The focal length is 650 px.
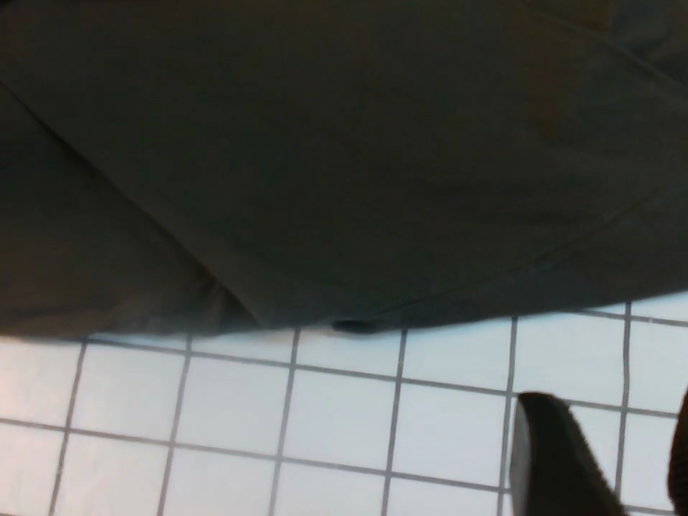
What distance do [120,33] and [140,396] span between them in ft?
0.588

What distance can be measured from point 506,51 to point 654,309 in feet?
0.455

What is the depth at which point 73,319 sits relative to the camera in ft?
1.007

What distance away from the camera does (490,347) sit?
0.939 ft

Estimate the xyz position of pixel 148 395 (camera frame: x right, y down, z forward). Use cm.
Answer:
(-8.7, 6.2, 29.7)

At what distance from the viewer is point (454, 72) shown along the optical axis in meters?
0.312

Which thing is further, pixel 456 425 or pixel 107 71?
pixel 107 71

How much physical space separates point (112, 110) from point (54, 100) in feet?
0.095

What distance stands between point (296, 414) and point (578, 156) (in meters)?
0.174

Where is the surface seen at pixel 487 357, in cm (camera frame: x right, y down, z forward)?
(6.4, 4.5, 28.5)

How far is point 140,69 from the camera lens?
330 mm

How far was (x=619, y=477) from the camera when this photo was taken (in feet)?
0.883

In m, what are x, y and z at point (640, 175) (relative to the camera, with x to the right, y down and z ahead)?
(0.135, -0.038, 0.292)

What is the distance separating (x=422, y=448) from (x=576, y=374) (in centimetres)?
7.5

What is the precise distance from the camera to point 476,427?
0.919 feet

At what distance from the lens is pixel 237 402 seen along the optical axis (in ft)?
0.960

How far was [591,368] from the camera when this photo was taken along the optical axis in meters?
0.279

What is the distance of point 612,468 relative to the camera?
270mm
